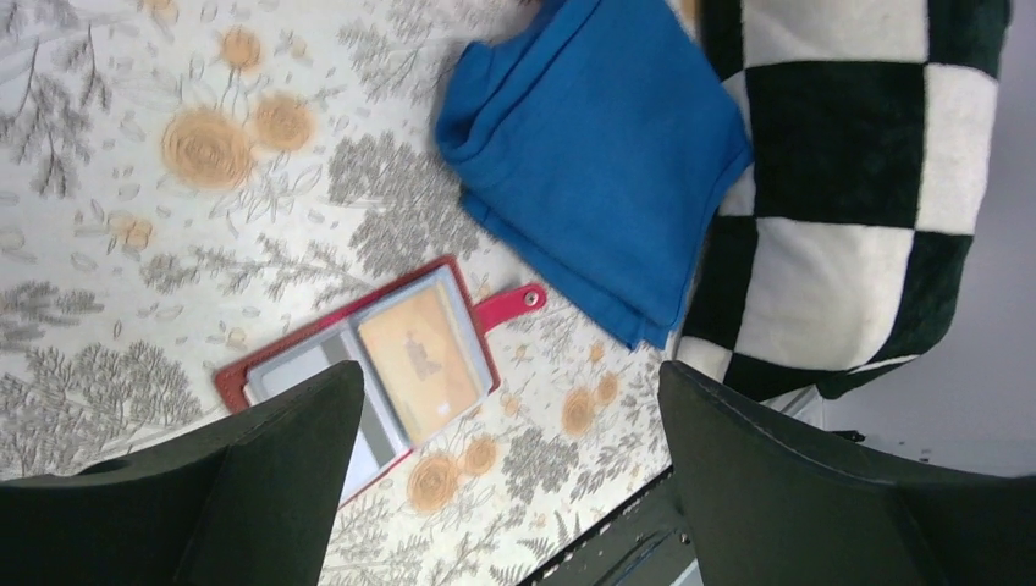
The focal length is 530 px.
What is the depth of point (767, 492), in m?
0.09
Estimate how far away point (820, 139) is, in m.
0.49
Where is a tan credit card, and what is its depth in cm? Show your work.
Location: (408, 335)
Edge pixels: (383, 384), (463, 346)
Apparent span = sqrt((463 - 383)^2 + (384 - 346)^2) = 89 px
Physical span: about 5.7 cm
Distance = focal length * physical span / apparent span = 530 * 5.7 / 89 = 33.9 cm
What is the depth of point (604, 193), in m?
0.41
